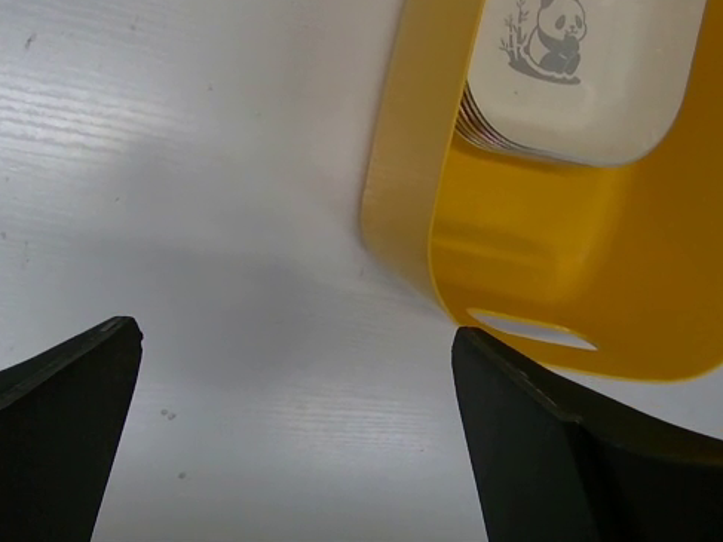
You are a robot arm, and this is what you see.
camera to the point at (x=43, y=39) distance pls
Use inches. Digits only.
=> 10.8
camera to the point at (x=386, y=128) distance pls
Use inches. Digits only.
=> 12.2
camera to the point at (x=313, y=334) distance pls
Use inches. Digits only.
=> 13.9
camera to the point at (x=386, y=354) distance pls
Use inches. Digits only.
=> 14.8
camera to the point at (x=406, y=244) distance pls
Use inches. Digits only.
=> 10.5
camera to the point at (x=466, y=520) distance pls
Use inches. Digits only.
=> 16.7
